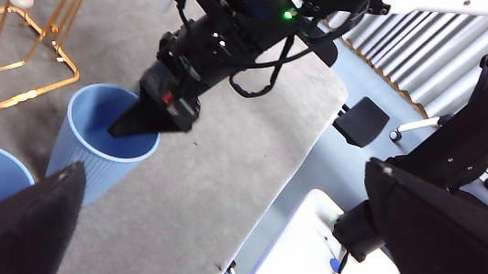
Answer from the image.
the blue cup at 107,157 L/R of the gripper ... left
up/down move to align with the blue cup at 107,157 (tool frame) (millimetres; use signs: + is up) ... -96
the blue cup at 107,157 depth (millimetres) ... 334
